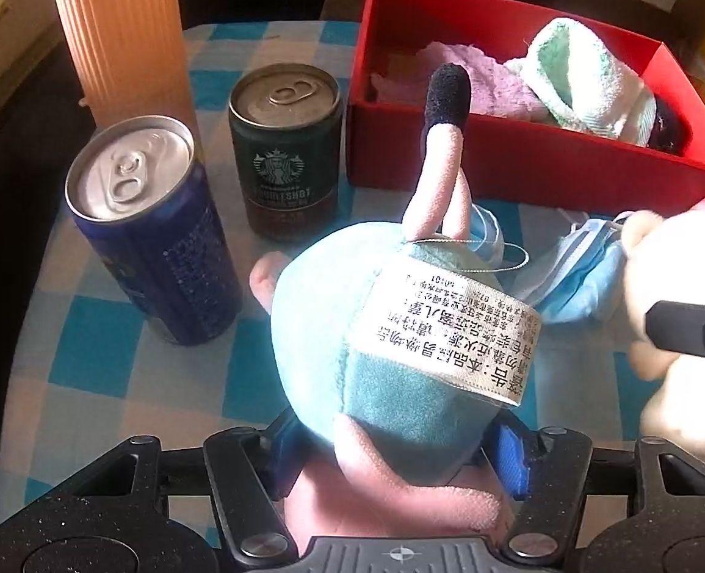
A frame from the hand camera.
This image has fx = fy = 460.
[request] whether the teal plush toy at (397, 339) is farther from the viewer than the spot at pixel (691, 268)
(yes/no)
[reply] no
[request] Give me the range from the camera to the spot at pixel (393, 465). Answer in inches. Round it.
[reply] Around 4 inches.
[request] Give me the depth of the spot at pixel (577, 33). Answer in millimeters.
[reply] 272 millimeters, roughly.
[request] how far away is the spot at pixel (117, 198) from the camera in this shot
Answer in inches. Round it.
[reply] Looks like 6 inches.
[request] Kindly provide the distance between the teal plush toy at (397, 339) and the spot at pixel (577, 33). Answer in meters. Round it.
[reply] About 0.31 meters apart.
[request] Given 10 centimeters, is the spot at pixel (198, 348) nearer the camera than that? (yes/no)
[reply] no
